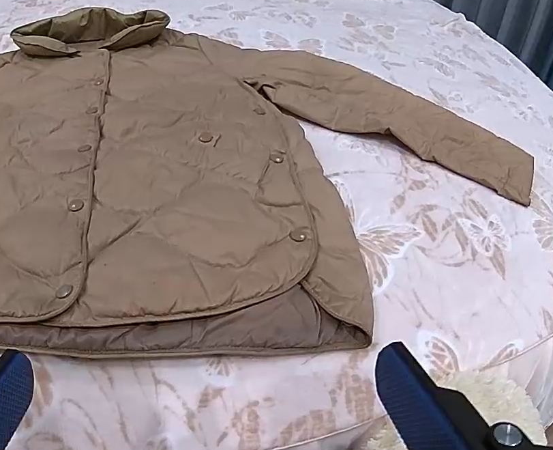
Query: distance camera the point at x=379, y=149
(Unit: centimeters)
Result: 51.1 cm
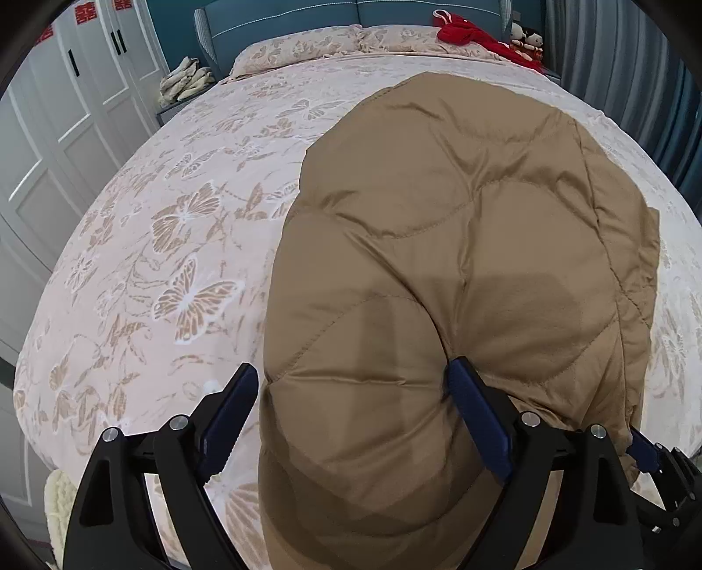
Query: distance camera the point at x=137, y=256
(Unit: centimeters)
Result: 29.9 cm
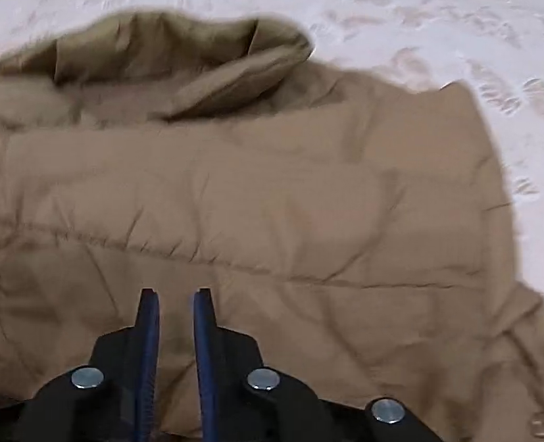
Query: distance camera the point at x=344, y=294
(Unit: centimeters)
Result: 15.6 cm
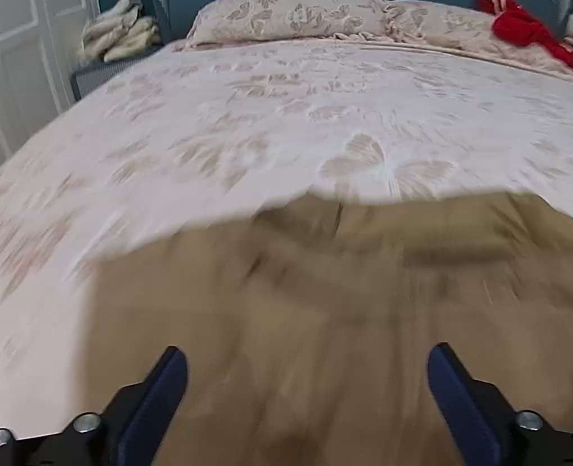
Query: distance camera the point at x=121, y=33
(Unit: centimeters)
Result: 126.1 cm
